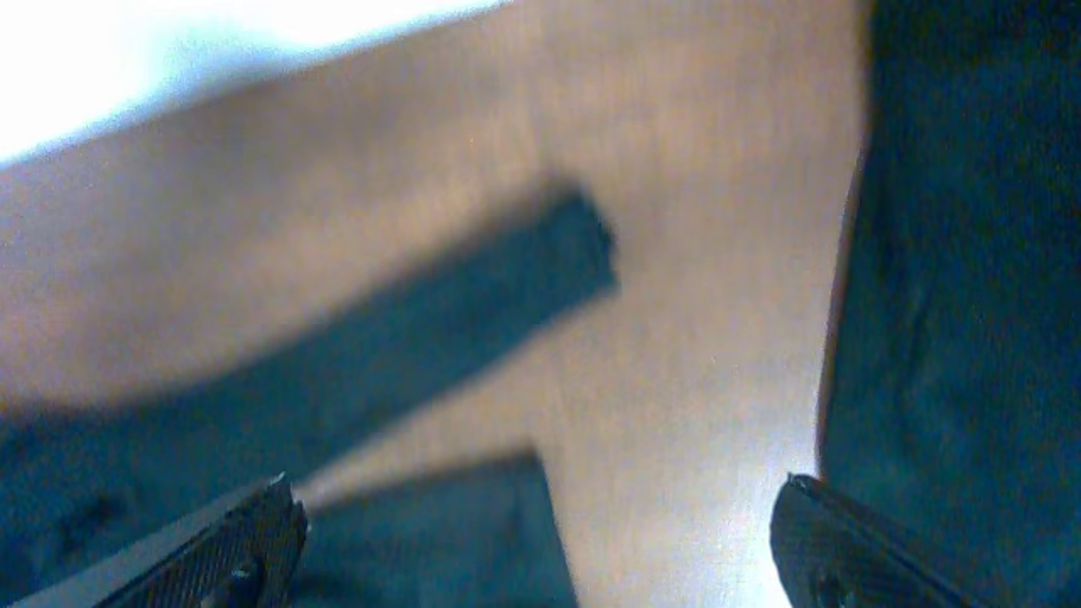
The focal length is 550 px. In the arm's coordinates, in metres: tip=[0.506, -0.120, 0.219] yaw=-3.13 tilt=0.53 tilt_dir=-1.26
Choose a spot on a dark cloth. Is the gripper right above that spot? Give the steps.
Dark cloth: at (963, 304)
Where the gripper would land: (603, 392)
Gap right in the picture ≈ 0.188 m
Gap up in the picture ≈ 0.051 m
Picture right, in the arm's axes = (cos(yaw), sin(yaw)) = (cos(-3.13), sin(-3.13)) = (-1.000, -0.012)
Picture up, in the arm's axes = (-sin(yaw), cos(yaw)) = (0.012, -1.000)
Move = gap right × picture right + gap up × picture up = 0.188 × (-1.000, -0.012) + 0.051 × (0.012, -1.000) = (-0.187, -0.053) m
Goal = tip + move = (0.506, -0.120) + (-0.187, -0.053) = (0.319, -0.173) m
Length of the move = √((-0.187)² + (-0.053)²) = 0.194 m
Lined up (within 0.02 m)? 0.194 ≥ 0.02, so no
